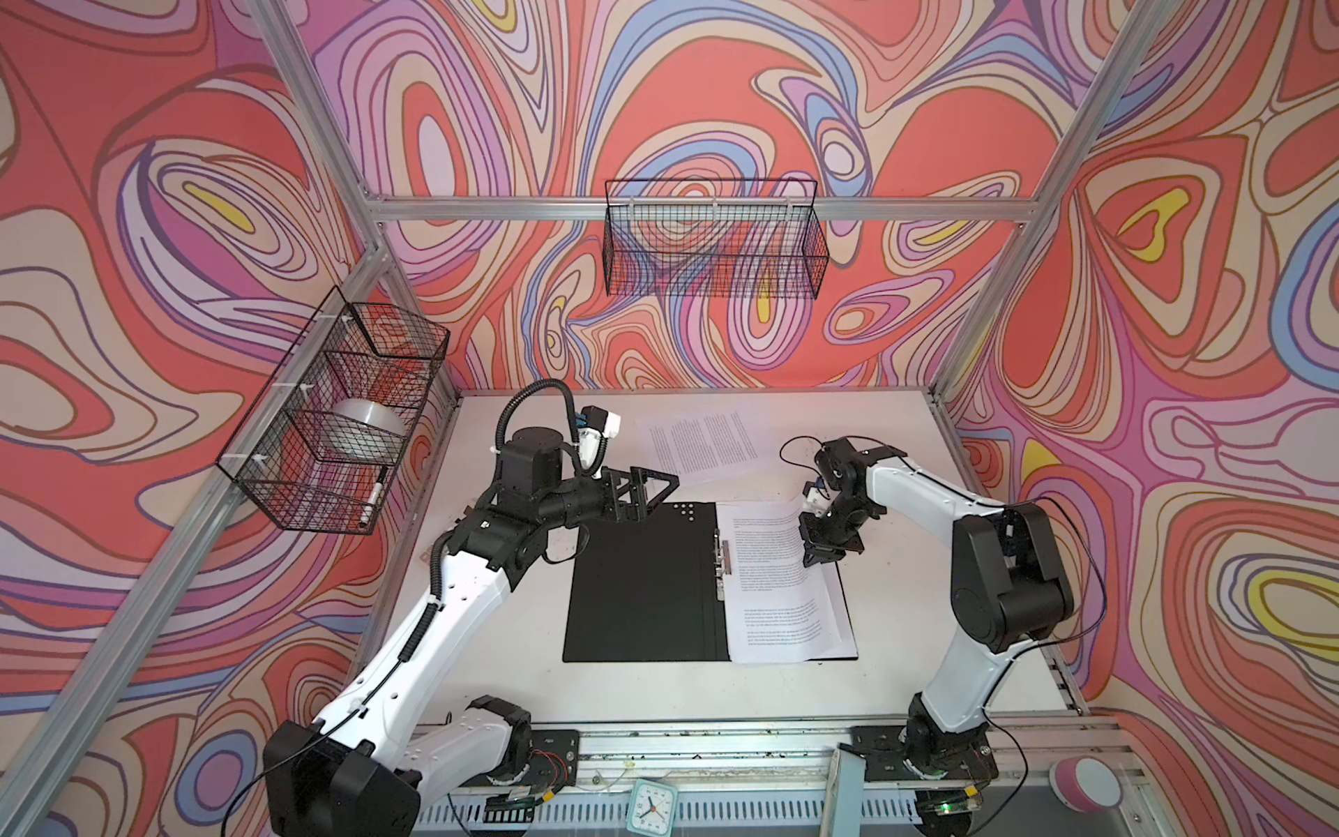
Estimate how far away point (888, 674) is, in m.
0.830
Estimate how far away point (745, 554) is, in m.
0.958
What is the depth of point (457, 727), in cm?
58.5
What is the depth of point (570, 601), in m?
0.901
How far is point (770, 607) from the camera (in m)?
0.894
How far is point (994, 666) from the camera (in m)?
0.550
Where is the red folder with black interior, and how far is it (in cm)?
(653, 587), 91.9 cm
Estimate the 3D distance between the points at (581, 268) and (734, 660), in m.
0.789
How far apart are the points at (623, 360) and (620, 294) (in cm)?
17.3
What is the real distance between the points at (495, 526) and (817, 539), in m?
0.506
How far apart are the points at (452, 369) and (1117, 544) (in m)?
1.319
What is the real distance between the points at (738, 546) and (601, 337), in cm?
55.8
